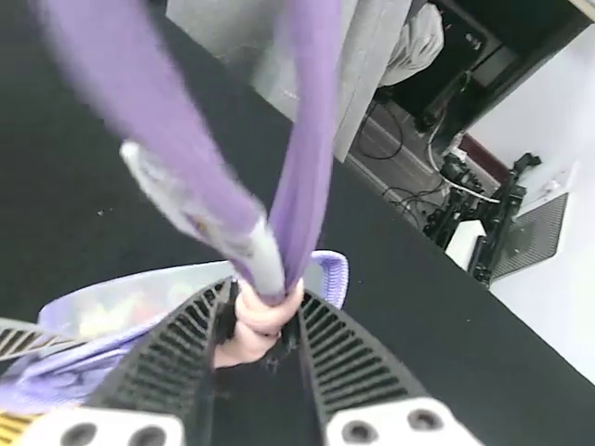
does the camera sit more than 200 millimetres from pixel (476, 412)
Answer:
yes
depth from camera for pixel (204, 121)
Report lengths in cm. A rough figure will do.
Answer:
Around 42 centimetres.
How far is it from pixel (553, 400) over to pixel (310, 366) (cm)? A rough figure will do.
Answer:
About 44 centimetres.
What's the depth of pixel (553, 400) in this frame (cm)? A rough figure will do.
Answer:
42 centimetres.
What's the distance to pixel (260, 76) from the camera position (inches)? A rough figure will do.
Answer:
It's roughly 23 inches from the lens.
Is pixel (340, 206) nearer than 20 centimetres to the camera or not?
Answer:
no
